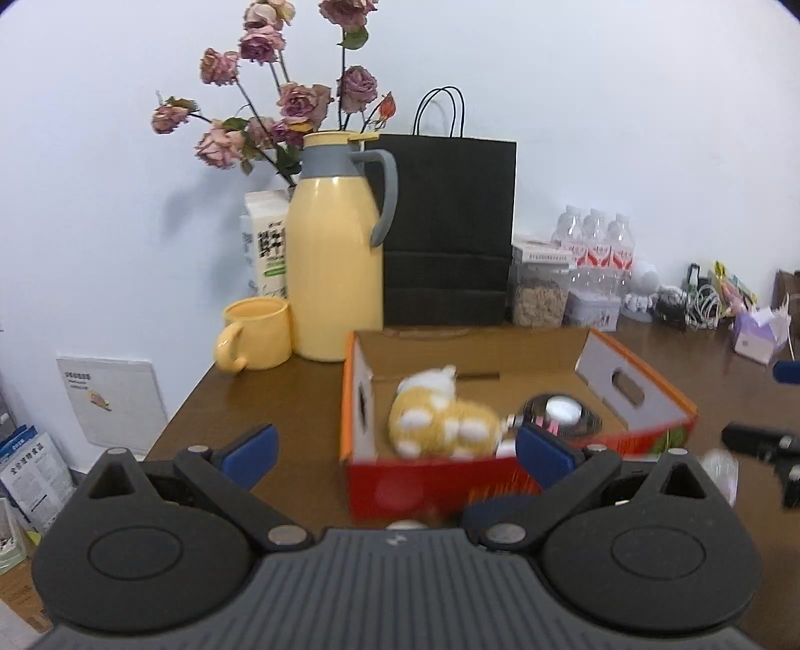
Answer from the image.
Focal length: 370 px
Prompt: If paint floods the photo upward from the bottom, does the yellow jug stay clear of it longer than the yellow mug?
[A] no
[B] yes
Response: B

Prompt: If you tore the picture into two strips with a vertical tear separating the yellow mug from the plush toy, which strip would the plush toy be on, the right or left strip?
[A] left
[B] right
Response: B

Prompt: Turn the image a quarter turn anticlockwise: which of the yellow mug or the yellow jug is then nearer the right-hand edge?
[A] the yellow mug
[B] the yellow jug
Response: A

